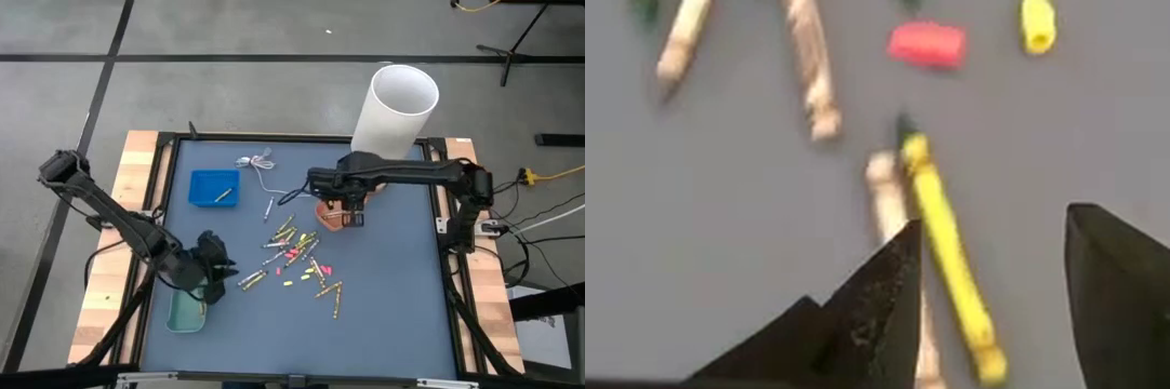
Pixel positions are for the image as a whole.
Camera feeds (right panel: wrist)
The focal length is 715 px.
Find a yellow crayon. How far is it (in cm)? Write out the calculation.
Pixel: (949, 255)
Edges: (904, 118), (997, 388)
Size in the image = √((997 − 904)² + (388 − 118)²) = 286 px
Physical size ≈ 9.0 cm
Distance = focal length × physical size / size in the image = 715 × 9.0 / 286 = 22.5 cm
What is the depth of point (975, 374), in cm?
21.4
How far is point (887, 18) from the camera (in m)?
0.259
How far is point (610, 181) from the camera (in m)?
0.215
